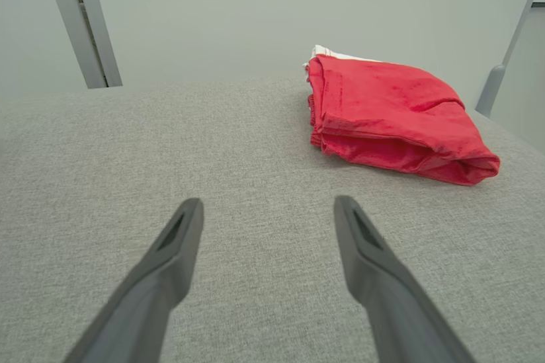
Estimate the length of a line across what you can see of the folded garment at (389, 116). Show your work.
True size ≈ 13.9 cm
Opposite edges: (308, 98), (481, 137)
Size in the image = √((481 − 308)² + (137 − 98)²) = 177 px
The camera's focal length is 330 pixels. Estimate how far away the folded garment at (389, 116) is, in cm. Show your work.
Distance = focal length × true size ÷ size in the image = 330 × 13.9 ÷ 177 = 25.9 cm
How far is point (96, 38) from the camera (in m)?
0.67
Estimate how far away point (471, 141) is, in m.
0.24
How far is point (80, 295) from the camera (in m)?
0.19
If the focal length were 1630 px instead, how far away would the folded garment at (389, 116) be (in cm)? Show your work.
Distance = focal length × true size ÷ size in the image = 1630 × 13.9 ÷ 177 = 128.0 cm
